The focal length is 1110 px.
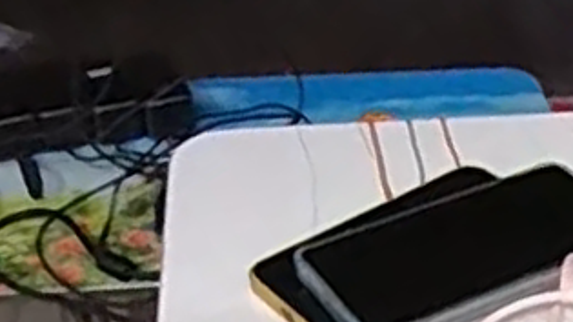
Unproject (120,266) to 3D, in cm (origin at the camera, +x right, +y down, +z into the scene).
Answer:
(-14.9, 9.5, 101.3)

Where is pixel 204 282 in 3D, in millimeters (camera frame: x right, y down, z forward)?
(-40, 59, 543)

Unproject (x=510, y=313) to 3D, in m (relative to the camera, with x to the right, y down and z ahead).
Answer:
(0.106, 0.072, 0.521)

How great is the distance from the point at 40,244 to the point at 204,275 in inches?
21.03

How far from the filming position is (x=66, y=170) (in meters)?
1.161

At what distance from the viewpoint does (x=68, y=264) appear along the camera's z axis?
1.023m

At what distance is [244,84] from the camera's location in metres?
1.260

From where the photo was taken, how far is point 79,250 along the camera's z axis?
41.14 inches

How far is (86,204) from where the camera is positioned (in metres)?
1.085

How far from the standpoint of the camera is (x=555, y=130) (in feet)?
2.217

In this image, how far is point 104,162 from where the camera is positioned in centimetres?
113.7

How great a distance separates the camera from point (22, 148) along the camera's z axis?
1.185 m

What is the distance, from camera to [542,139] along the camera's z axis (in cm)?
67.0
